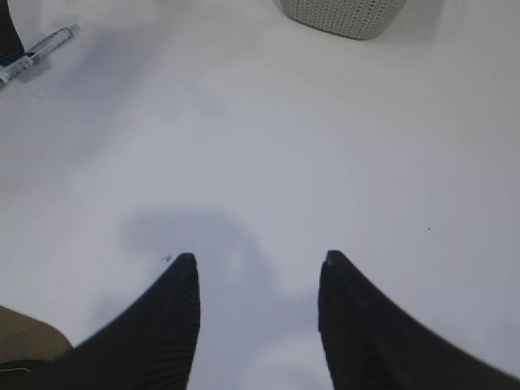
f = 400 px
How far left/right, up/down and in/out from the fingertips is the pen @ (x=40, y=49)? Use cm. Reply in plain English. Should be 20.9 cm left, 2.6 cm up and 32.3 cm forward.
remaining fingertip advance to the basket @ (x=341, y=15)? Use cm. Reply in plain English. I'd say 35.0 cm.
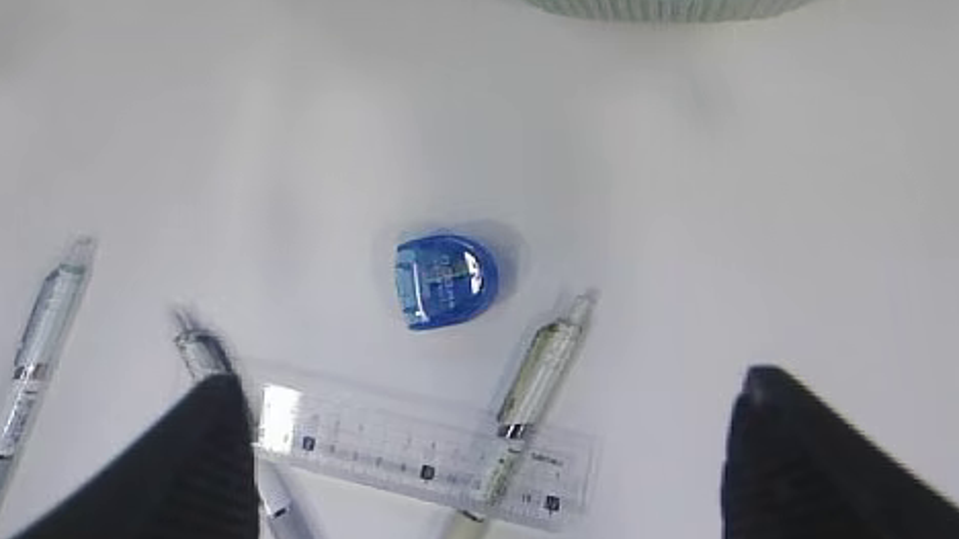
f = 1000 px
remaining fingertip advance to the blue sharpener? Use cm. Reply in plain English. I'd say 24.9 cm.
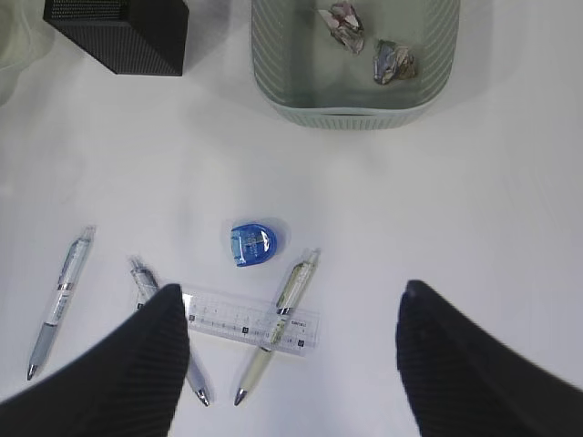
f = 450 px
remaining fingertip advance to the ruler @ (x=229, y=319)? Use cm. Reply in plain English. I'd say 22.8 cm.
